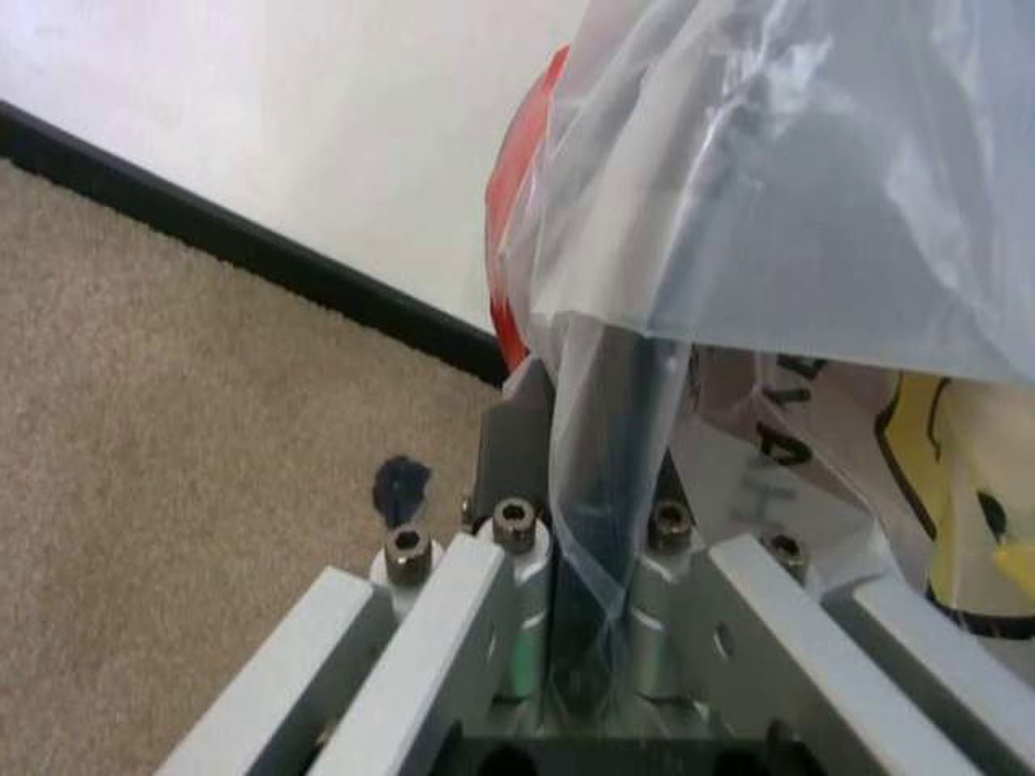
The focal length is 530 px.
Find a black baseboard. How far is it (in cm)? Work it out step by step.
Location: (241, 243)
Endpoints: (239, 267), (259, 225)
Apparent size = √((259 - 239)² + (267 - 225)²) = 47 px
Actual size ≈ 4.5 cm
Distance from the camera = focal length · actual size / apparent size = 530 · 4.5 / 47 = 50.7 cm
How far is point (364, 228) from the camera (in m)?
0.500
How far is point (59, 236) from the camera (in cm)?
48.4
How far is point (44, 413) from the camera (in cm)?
41.1
